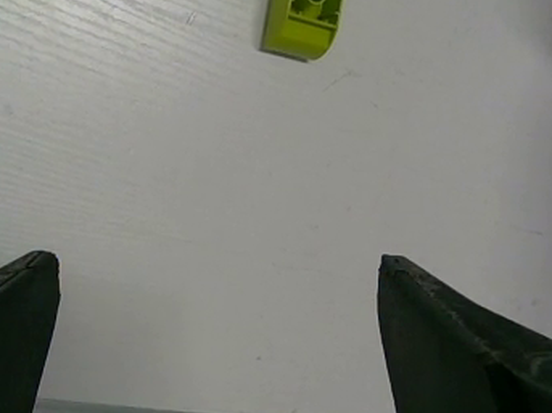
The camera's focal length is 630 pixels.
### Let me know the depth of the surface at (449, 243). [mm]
From the lens, the surface at (449, 243) is about 425 mm away.

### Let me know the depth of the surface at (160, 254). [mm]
From the lens, the surface at (160, 254) is about 325 mm away.

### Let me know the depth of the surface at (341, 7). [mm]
From the lens, the surface at (341, 7) is about 354 mm away.

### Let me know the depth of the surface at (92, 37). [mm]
From the lens, the surface at (92, 37) is about 290 mm away.

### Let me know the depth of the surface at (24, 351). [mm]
From the lens, the surface at (24, 351) is about 125 mm away.

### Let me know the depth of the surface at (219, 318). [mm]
From the lens, the surface at (219, 318) is about 348 mm away.

